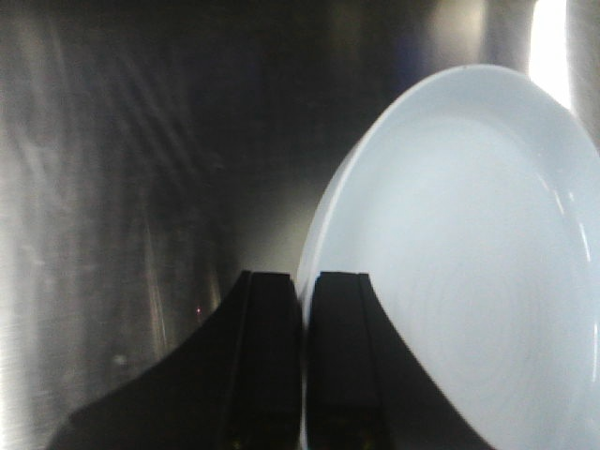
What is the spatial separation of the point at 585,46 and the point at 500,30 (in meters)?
0.06

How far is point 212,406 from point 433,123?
0.13m

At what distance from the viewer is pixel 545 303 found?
18.2cm

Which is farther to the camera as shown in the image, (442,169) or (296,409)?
(442,169)

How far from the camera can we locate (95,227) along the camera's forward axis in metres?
0.22

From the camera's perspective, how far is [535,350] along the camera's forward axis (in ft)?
0.58

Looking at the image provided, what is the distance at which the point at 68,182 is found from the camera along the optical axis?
0.23 metres

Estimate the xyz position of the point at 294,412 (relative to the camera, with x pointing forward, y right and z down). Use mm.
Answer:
(74, 1, 33)

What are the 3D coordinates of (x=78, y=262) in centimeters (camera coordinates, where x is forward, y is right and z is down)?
(21.8, -10.0, 2.7)

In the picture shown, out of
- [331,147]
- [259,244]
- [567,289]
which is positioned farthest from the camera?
[331,147]

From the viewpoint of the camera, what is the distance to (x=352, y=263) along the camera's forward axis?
5.56 inches

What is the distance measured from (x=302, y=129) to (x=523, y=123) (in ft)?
0.38

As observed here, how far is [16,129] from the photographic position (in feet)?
0.75

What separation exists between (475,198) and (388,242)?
0.144 feet

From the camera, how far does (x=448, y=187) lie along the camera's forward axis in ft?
0.55

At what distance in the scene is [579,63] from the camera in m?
0.30

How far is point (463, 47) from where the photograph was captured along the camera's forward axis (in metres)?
0.29

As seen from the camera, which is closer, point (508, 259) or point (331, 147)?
point (508, 259)

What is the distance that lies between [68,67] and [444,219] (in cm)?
20.1

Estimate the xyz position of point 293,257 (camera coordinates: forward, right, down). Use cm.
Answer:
(23.9, 0.2, 2.7)

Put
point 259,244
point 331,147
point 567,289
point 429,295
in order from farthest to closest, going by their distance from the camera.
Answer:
1. point 331,147
2. point 259,244
3. point 567,289
4. point 429,295

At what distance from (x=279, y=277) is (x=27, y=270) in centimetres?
15.8
